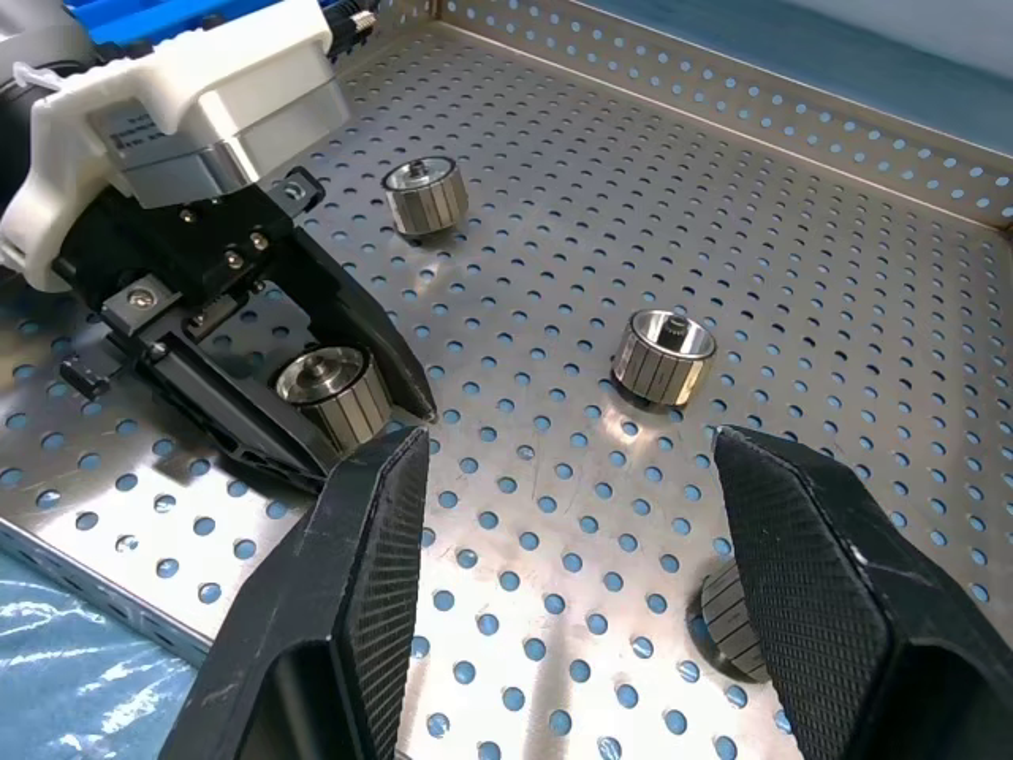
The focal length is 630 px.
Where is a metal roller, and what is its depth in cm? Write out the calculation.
Pixel: (662, 357)
Edges: (646, 400), (680, 316)
Size in the image = sqrt((680 - 646)^2 + (400 - 316)^2) = 91 px
True size ≈ 3.4 cm
Distance = focal length * true size / size in the image = 630 * 3.4 / 91 = 23.5 cm
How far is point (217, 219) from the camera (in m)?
0.17
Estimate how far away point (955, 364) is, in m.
0.28
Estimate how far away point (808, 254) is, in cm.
32.2
